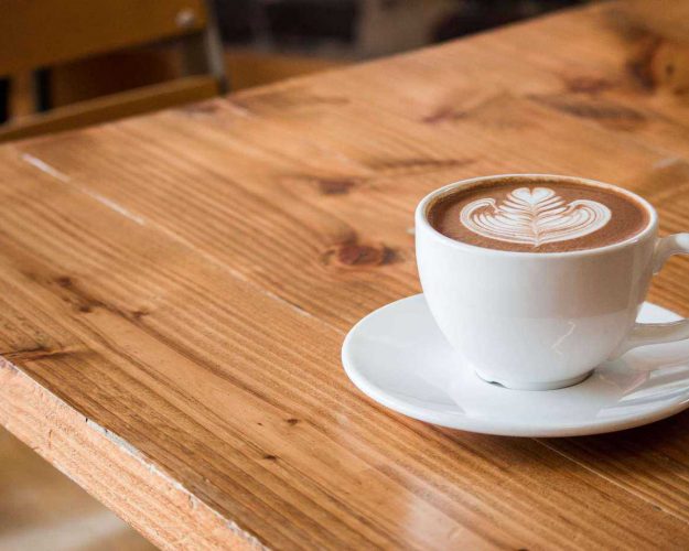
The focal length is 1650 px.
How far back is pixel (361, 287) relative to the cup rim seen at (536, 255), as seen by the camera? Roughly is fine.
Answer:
0.15m
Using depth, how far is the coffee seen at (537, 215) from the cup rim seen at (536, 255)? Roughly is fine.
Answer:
0.04m
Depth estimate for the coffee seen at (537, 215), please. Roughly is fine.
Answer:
0.65m
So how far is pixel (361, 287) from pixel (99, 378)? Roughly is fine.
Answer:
0.14m
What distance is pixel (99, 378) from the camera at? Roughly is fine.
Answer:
0.67m
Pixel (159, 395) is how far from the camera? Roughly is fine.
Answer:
0.66m
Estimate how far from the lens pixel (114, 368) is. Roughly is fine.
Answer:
0.68m
